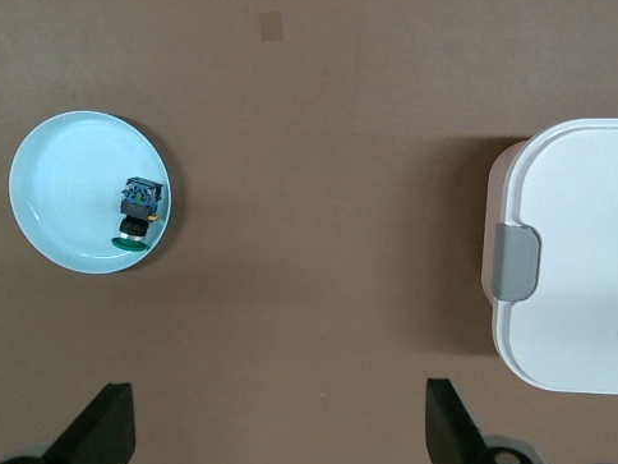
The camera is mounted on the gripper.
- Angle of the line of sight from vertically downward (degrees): 13°
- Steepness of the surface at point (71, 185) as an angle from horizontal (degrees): 1°
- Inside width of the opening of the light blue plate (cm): 17 cm
